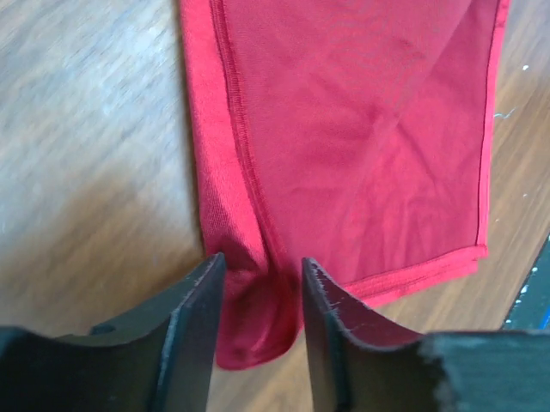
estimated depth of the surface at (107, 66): 12.8 centimetres
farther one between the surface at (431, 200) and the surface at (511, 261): the surface at (511, 261)
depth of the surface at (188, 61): 14.0 centimetres
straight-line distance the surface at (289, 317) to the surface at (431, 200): 13.5 centimetres
